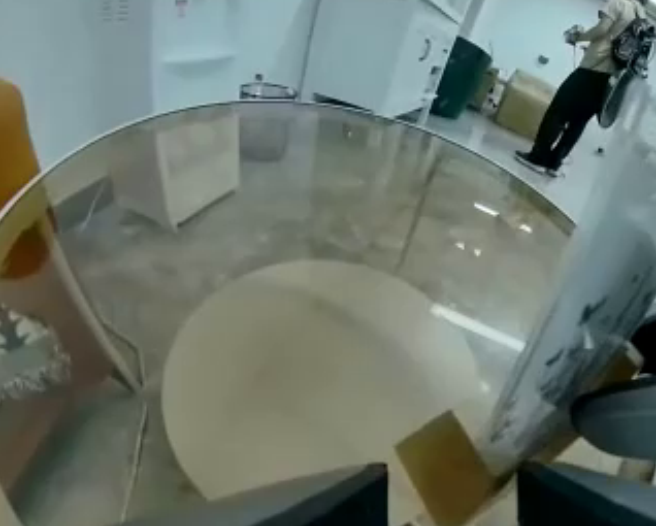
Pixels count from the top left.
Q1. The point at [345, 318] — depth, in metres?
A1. 0.469 metres

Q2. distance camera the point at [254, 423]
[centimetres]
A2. 34.8 centimetres

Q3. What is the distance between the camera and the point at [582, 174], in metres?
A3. 2.150 metres

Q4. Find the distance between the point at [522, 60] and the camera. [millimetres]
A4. 3468 millimetres

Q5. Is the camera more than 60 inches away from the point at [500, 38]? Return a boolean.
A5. True

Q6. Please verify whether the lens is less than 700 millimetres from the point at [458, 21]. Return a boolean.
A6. False

